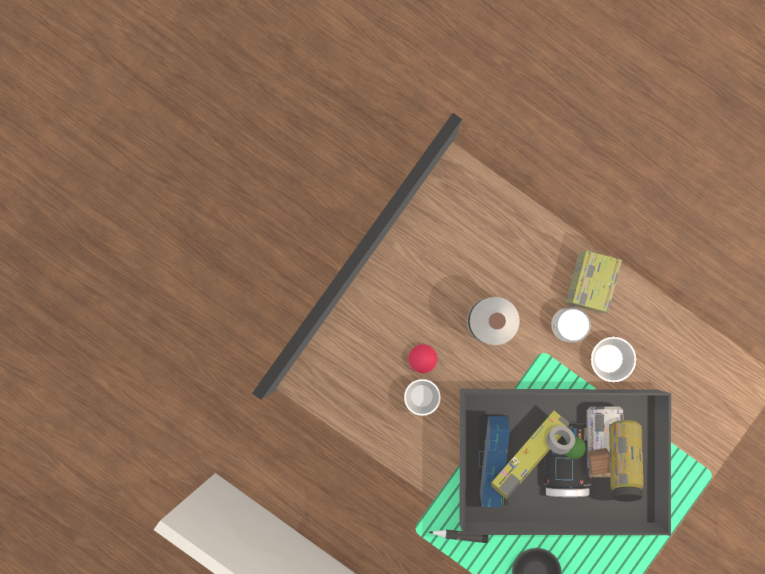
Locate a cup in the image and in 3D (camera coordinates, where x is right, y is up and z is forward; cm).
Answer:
(422, 397), at (7.8, -21.3, 427.3)

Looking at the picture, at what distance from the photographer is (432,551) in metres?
5.07

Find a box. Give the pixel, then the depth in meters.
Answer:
[494,459], 4.123 meters

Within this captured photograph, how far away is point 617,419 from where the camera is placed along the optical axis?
4.16m

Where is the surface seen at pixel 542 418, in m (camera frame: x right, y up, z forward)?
(0.308, -0.253, 4.272)

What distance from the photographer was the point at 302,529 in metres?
5.07

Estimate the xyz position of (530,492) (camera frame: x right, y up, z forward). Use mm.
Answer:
(285, -396, 4270)

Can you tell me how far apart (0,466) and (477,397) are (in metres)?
1.34

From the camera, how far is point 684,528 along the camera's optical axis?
5.06 m

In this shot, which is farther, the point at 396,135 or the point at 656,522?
the point at 396,135

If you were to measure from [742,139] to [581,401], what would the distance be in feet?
3.52

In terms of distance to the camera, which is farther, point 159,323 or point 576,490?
point 159,323

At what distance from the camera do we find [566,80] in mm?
5080

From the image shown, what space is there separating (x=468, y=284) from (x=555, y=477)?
409 millimetres

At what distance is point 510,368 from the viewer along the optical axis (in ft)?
14.03

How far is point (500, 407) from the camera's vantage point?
168.22 inches

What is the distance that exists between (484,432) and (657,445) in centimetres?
33.1

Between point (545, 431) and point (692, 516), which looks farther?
point (692, 516)

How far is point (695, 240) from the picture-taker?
5.07 m
